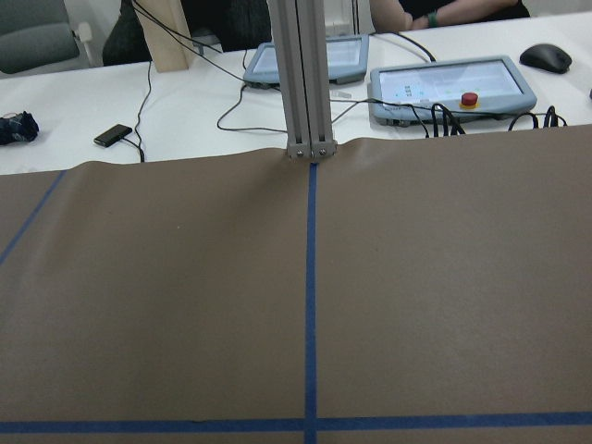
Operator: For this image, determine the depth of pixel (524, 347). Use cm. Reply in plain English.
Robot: The depth of pixel (524, 347) is 37.2 cm.
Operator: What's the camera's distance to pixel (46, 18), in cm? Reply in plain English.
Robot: In camera coordinates, pixel (46, 18) has a depth of 212.7 cm.
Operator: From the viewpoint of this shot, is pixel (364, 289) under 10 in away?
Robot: no
